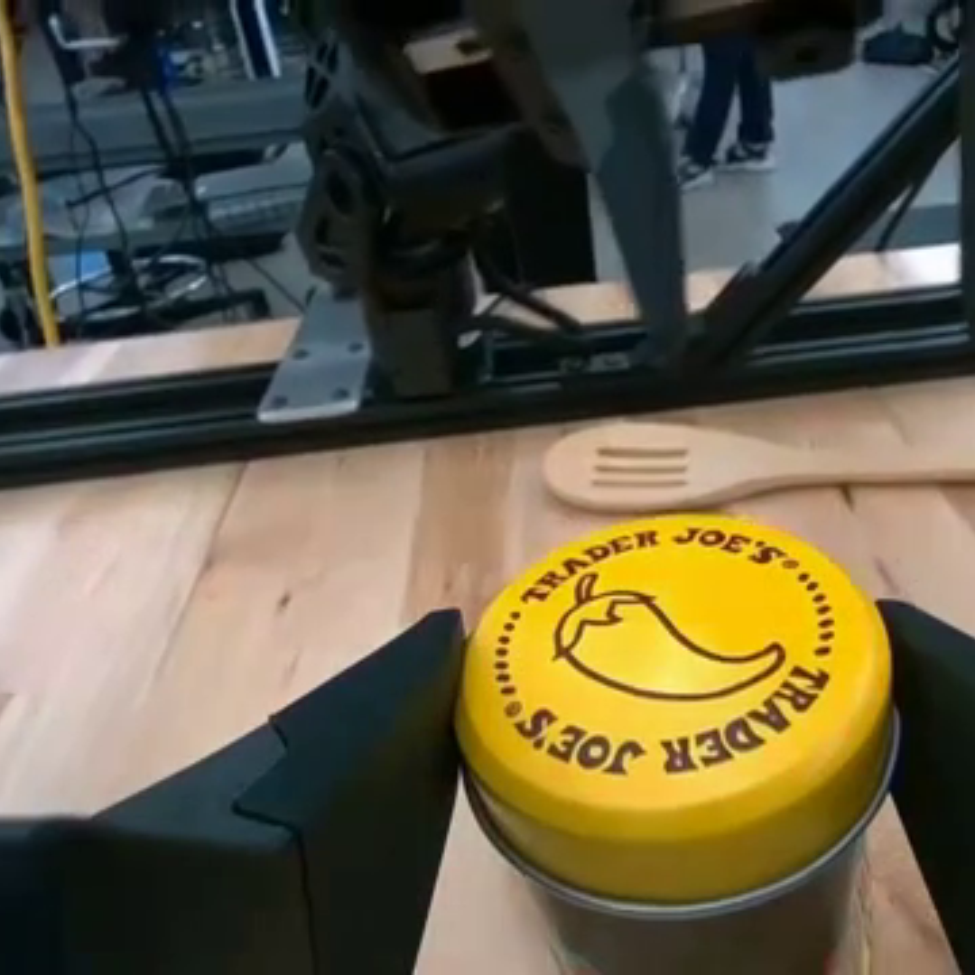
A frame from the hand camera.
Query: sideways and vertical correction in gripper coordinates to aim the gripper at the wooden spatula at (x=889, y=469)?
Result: 11.4 cm right, then 6.2 cm down.
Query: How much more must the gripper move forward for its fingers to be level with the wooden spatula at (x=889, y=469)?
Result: Approx. 26.1 cm.
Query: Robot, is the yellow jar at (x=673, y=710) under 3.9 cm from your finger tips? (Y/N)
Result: Y.
